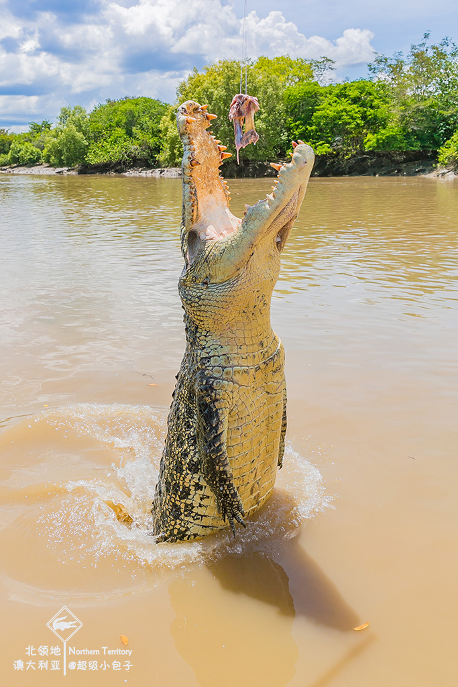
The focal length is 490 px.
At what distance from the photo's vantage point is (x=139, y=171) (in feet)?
181

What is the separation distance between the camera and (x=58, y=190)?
31.7 metres

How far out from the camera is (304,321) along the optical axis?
6.21 m

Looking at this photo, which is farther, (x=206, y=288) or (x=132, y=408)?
(x=132, y=408)

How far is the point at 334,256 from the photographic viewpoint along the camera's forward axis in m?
9.75

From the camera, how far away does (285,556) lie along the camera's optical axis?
8.87 feet

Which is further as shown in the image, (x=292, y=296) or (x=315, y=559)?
(x=292, y=296)

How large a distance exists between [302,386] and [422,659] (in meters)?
2.72

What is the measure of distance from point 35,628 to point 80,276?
7.27 meters

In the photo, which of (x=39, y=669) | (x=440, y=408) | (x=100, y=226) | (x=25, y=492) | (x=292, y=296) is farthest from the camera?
(x=100, y=226)

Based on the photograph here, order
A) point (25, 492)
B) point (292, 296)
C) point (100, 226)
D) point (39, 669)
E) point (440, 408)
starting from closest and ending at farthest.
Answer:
1. point (39, 669)
2. point (25, 492)
3. point (440, 408)
4. point (292, 296)
5. point (100, 226)

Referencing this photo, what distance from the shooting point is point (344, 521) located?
9.62 feet

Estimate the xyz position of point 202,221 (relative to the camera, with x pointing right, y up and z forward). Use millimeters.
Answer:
(-136, 638, 2578)

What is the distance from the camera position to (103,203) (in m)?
22.1

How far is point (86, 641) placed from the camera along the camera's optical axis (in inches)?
87.4

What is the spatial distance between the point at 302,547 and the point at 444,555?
74 cm

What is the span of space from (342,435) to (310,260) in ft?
20.3

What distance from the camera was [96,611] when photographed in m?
2.38

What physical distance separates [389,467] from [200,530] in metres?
1.46

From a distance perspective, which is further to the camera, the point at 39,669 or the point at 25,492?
the point at 25,492

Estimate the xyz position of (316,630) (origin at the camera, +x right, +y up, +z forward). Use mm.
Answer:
(395, -1292, 2223)

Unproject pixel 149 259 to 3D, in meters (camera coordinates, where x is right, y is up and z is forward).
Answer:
(-1.60, 1.68, 9.95)

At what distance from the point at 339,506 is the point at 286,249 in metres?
8.35
